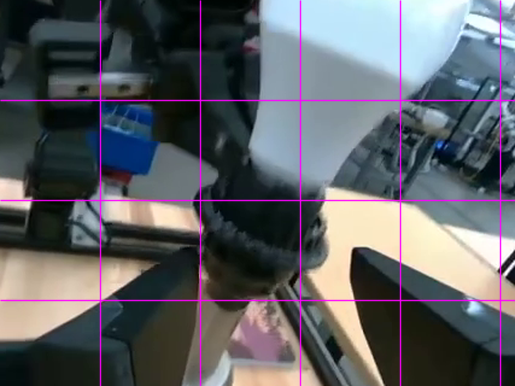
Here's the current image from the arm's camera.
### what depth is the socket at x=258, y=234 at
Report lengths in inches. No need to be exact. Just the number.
5

